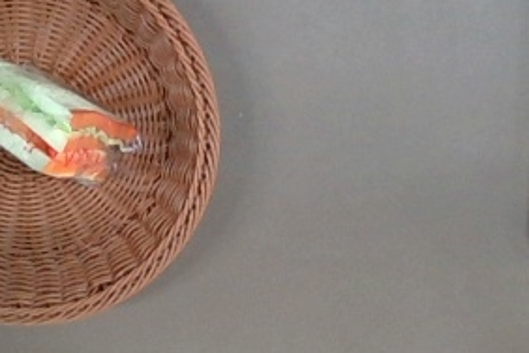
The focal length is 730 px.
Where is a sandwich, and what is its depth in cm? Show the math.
Location: (32, 111)
Endpoints: (13, 155), (52, 84)
Span in the image = √((52 − 13)² + (155 − 84)²) = 81 px
Physical span ≈ 5.3 cm
Distance = focal length × physical span / span in the image = 730 × 5.3 / 81 = 47.8 cm
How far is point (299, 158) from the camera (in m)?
0.597
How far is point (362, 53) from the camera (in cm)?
58.1
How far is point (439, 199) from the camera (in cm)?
60.6
